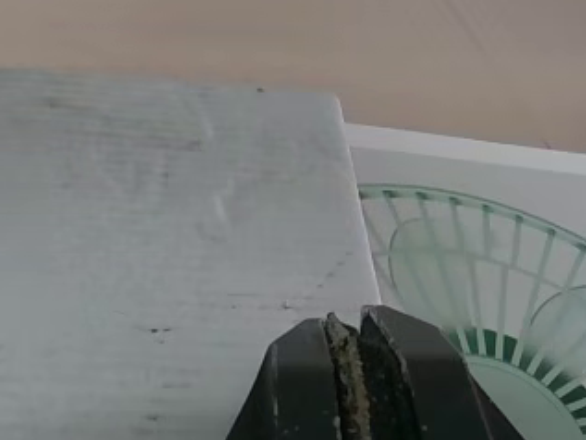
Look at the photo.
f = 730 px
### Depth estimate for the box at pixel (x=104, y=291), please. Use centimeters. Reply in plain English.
From where the picture was taken, the box at pixel (x=104, y=291) is about 10.8 cm away.

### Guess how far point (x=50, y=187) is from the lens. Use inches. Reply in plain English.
In camera coordinates, point (x=50, y=187) has a depth of 4.8 in.

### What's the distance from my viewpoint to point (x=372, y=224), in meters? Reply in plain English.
Seen from the camera, point (x=372, y=224) lies at a depth of 0.138 m.

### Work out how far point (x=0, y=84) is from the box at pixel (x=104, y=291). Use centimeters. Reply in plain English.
Taking depth into account, point (x=0, y=84) and the box at pixel (x=104, y=291) are 5.3 cm apart.

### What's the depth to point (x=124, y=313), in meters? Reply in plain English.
The distance between the lens and point (x=124, y=313) is 0.105 m.

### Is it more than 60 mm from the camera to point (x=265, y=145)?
Yes

